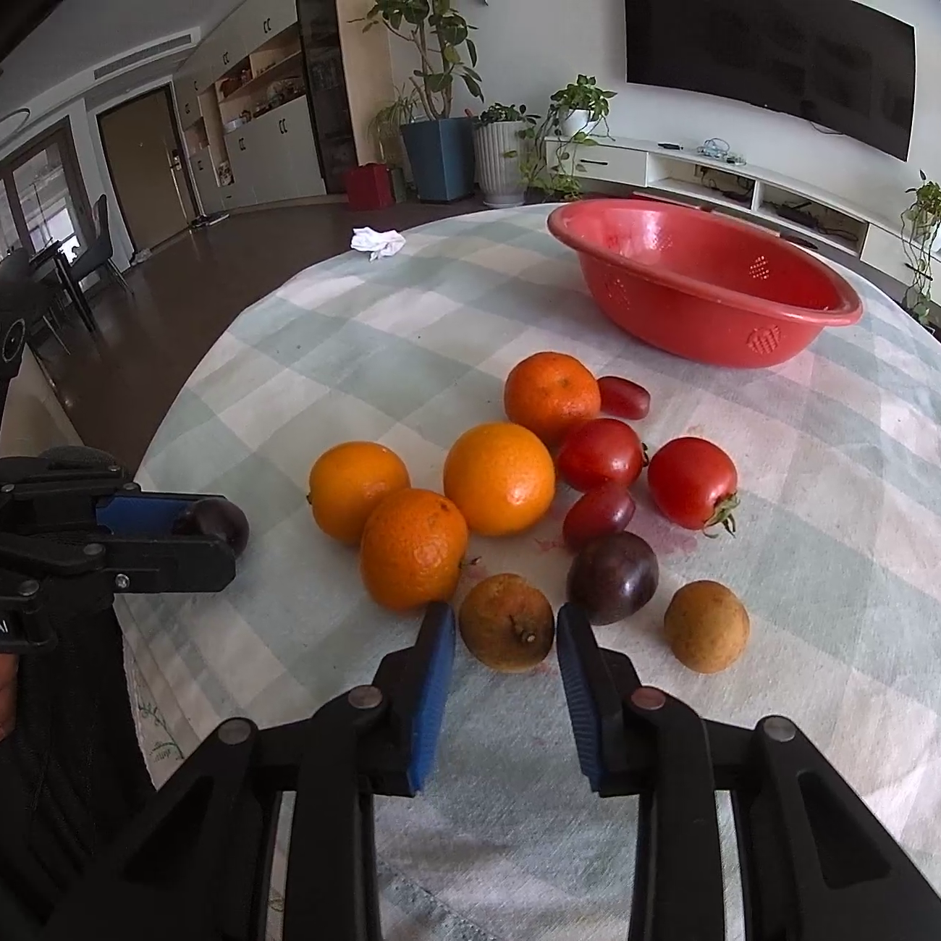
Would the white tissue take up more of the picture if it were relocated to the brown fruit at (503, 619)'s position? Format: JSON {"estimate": "yes"}
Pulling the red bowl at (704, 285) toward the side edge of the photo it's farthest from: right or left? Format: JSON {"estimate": "left"}
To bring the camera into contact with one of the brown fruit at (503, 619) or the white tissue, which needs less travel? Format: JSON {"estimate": "the brown fruit"}
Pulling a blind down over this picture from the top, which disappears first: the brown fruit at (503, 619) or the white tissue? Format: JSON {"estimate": "the white tissue"}
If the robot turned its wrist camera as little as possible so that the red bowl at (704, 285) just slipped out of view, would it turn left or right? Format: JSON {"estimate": "left"}
